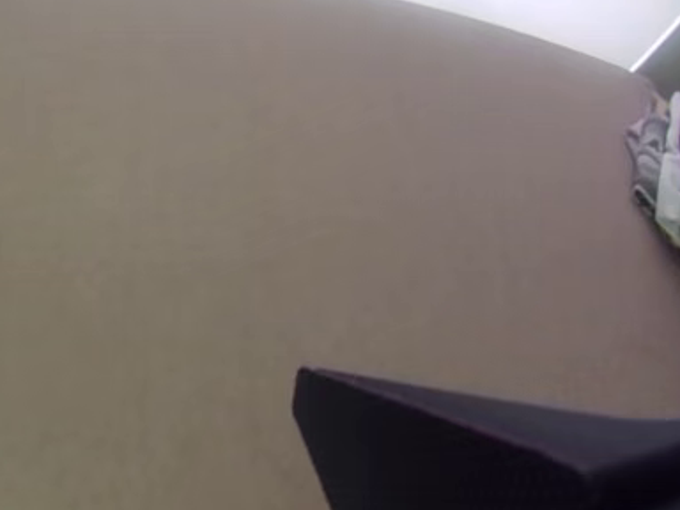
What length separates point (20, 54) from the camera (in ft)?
1.266

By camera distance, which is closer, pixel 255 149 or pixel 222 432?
pixel 222 432

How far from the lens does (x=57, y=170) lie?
36.0 cm

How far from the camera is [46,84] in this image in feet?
1.263

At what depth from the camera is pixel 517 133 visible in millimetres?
624

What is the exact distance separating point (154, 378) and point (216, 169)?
0.158 metres

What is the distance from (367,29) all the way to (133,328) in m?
0.392

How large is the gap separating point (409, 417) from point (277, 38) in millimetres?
484

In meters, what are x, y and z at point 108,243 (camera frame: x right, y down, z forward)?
(-0.142, -0.007, 0.357)

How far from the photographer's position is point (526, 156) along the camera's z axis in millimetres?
613

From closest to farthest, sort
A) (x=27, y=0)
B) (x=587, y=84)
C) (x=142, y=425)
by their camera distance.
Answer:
(x=142, y=425) → (x=27, y=0) → (x=587, y=84)

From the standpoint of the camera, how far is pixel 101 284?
0.343m

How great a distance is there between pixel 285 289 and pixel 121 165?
0.138 meters

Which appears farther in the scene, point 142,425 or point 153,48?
point 153,48

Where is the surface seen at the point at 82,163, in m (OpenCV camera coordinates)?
(-0.167, -0.061, 0.372)

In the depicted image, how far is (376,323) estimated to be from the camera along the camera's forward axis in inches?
16.86

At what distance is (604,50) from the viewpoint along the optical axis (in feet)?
3.808

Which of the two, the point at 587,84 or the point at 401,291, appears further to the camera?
the point at 587,84

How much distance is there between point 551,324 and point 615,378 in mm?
100

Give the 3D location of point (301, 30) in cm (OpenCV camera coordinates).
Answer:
(-2.6, -20.2, 53.5)

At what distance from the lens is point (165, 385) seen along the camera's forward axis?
33.7cm

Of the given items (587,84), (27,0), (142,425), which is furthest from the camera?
(587,84)

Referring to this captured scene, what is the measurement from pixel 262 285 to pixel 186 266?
0.052m
